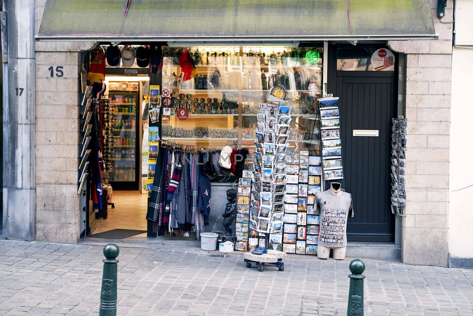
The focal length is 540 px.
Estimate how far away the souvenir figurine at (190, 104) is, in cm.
915.6
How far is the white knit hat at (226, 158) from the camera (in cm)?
863.3
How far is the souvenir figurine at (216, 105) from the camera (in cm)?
913.3
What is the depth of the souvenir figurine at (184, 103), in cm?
914.8
